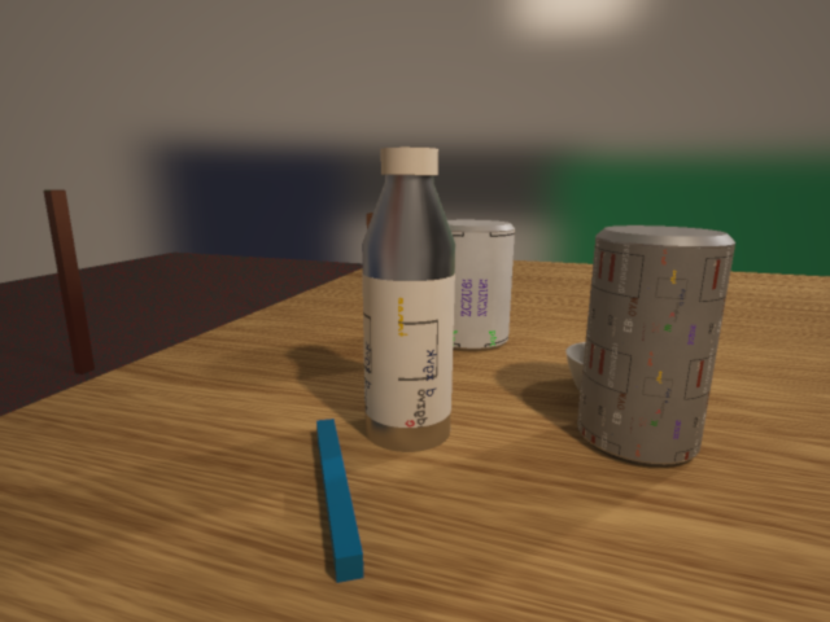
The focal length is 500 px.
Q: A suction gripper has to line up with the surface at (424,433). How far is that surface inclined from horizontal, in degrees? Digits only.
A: 90
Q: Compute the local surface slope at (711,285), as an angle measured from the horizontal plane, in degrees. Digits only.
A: 90
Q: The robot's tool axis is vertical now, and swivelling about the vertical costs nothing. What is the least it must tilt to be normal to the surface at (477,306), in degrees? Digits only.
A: 90
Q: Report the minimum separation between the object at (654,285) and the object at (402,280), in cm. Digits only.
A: 7.6
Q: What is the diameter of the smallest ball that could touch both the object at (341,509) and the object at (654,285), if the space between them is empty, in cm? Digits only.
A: 13.8
